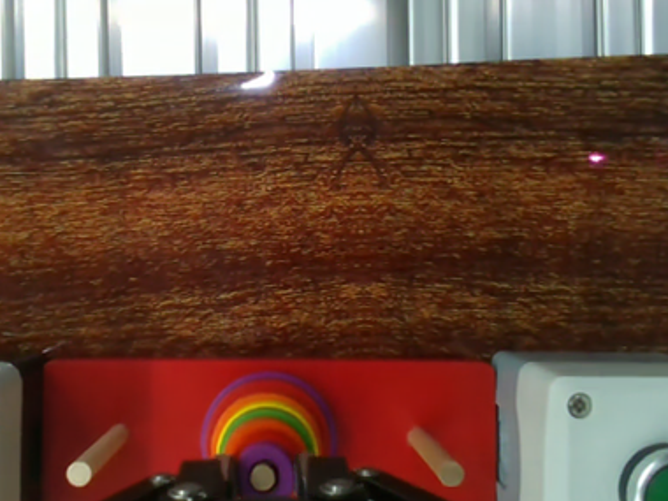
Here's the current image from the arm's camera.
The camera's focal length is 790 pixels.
How much distance separates the camera from the wider rainbow discs at (266, 426)? Tell me briefly. Answer skip if you can't see it. Approximately 270 millimetres.
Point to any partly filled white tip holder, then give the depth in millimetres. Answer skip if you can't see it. skip
